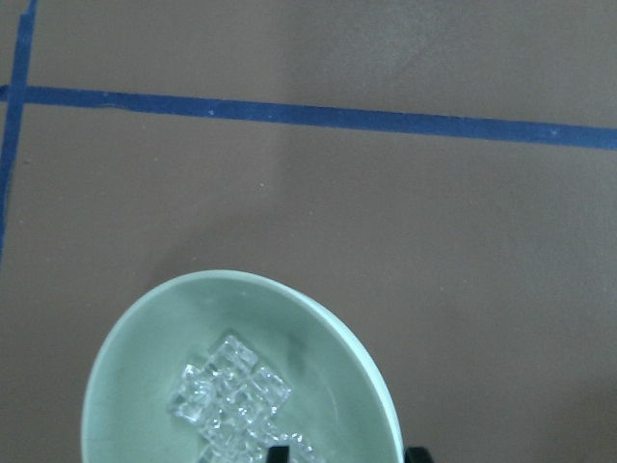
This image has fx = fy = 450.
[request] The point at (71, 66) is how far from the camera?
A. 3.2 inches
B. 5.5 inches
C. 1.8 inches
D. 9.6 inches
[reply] D
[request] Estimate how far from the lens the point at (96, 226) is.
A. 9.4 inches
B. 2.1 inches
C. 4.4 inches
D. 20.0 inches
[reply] A
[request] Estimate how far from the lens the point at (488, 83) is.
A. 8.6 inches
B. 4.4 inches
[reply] A
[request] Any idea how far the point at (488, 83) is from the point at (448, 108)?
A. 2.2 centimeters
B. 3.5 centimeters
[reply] A
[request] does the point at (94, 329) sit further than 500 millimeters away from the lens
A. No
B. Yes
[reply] A
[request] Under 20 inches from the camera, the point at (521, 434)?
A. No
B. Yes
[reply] B
